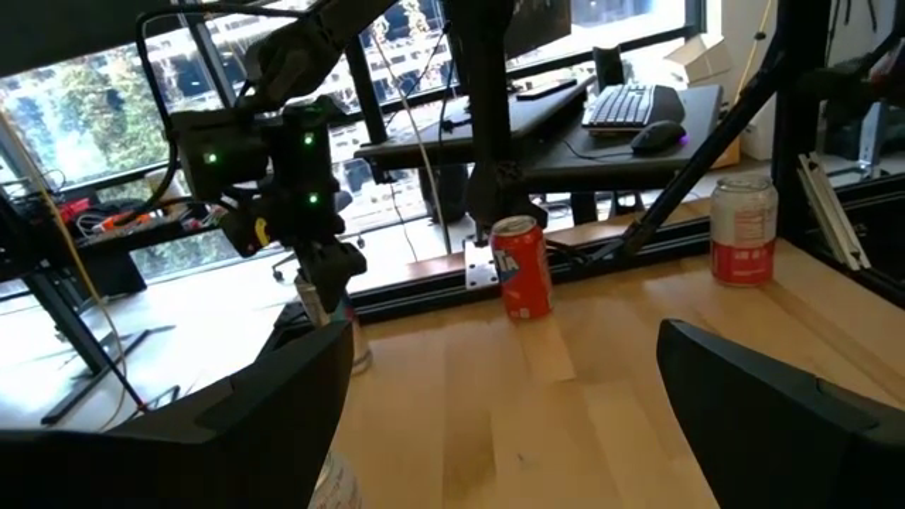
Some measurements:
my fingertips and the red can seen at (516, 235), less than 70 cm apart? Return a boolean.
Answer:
True
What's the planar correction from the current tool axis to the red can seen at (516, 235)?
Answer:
Right 5.7 cm; down 9.7 cm
